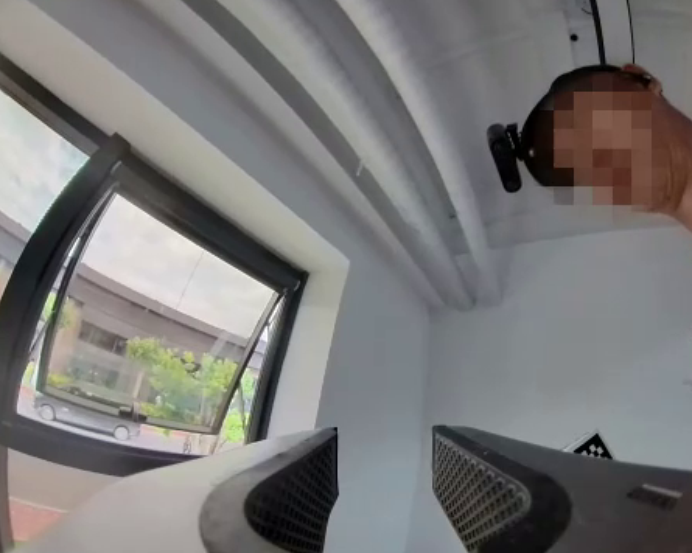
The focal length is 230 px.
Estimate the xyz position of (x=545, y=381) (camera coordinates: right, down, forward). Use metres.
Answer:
(1.161, 0.587, 0.985)

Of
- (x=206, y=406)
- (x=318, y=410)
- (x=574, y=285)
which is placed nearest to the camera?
(x=318, y=410)

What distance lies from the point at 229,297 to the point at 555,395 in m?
1.81

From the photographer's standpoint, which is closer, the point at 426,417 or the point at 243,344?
the point at 243,344

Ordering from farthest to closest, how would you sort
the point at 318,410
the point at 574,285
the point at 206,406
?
the point at 574,285 > the point at 206,406 > the point at 318,410

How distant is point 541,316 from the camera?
1.20 metres

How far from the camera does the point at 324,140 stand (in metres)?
0.83

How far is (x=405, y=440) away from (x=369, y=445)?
0.40 m

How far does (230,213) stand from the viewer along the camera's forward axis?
2.874ft

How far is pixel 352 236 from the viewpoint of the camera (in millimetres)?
1051

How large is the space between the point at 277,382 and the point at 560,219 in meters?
2.21

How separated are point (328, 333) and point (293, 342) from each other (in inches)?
8.10

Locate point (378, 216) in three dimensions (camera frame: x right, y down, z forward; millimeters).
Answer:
(145, -278, 1077)

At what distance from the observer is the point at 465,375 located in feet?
4.37

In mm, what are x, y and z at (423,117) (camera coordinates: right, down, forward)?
(218, -497, 642)

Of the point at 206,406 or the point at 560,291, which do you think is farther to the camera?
the point at 560,291

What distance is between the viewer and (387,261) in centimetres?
129.3

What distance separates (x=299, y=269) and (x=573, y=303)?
1678mm

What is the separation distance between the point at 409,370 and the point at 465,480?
1347mm

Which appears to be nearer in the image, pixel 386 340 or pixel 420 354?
pixel 386 340

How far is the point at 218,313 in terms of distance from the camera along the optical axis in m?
0.99

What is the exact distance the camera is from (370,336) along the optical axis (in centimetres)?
102.7

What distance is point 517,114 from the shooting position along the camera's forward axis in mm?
1255
